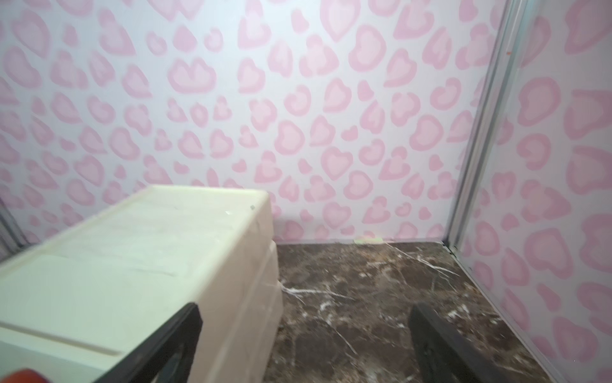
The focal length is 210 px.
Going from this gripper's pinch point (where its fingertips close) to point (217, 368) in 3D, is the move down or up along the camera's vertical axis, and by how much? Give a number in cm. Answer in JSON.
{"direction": "down", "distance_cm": 8.4}

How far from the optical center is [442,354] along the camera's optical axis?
0.073 metres

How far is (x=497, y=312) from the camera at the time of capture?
0.364 meters

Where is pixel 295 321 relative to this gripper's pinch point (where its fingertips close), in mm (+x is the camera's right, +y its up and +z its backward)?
(-15, -154, -273)

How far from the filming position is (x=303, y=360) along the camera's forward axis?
315 millimetres

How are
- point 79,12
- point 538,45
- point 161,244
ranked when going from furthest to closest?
point 79,12 → point 538,45 → point 161,244

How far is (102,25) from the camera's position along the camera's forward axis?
1.388 ft

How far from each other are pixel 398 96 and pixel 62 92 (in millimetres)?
725

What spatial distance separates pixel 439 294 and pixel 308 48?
505 mm

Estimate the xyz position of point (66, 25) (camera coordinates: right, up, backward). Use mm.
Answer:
(-471, 310, -425)

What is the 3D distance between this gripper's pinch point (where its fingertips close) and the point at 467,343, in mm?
59

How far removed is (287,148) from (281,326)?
0.336 metres

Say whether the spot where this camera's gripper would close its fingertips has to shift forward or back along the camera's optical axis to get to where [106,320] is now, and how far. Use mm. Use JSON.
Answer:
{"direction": "forward", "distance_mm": 42}

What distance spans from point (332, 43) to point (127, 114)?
470 millimetres

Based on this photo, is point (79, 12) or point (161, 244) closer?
point (161, 244)

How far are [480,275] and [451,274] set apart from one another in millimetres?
109

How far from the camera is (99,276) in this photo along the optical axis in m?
0.169

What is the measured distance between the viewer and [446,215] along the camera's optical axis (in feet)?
1.784

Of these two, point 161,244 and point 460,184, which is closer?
point 161,244

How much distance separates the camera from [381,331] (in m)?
0.347

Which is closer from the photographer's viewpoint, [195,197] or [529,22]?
[195,197]

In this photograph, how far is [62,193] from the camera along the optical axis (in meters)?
0.558

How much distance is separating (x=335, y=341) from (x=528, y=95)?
1.660 feet

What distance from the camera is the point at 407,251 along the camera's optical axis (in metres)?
0.505

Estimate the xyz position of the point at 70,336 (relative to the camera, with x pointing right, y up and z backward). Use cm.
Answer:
(-14.0, -8.0, -12.8)

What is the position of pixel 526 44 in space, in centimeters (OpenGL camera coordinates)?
(38.8, 24.2, -37.2)

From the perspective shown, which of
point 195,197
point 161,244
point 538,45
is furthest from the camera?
point 538,45
